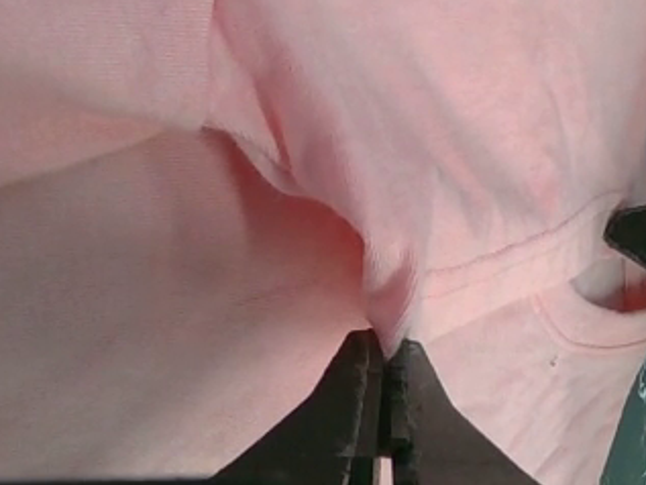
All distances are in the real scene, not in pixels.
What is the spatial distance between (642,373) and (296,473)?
0.953 ft

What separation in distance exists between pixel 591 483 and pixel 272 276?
21.8 cm

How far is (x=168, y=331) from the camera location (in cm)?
13.9

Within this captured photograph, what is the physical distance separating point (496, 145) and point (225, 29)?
0.084 meters

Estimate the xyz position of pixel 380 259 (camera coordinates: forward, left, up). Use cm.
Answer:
(15.5, -1.1, -0.3)

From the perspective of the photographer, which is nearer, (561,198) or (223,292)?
(223,292)

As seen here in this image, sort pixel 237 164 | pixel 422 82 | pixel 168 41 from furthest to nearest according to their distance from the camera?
pixel 422 82 → pixel 237 164 → pixel 168 41

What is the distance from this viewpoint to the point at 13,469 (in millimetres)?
125

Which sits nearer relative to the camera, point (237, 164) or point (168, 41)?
point (168, 41)

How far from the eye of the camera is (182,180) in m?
0.134

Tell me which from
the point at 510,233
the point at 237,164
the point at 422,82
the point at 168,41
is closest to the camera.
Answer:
the point at 168,41

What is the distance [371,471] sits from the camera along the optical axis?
0.083 meters

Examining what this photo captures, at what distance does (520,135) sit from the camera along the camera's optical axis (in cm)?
19.6

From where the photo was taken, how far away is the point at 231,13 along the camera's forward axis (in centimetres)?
12.9

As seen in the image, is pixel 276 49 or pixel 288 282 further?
pixel 288 282

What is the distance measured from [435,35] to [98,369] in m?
0.094

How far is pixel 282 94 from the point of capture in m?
0.137

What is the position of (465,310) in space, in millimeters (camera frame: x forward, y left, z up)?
(200, -37, -17)

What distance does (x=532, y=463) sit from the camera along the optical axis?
0.266 meters

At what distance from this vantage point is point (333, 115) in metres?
0.143

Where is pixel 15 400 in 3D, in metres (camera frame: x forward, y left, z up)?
(0.122, 0.045, -0.023)

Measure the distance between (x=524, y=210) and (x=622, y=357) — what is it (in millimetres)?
114
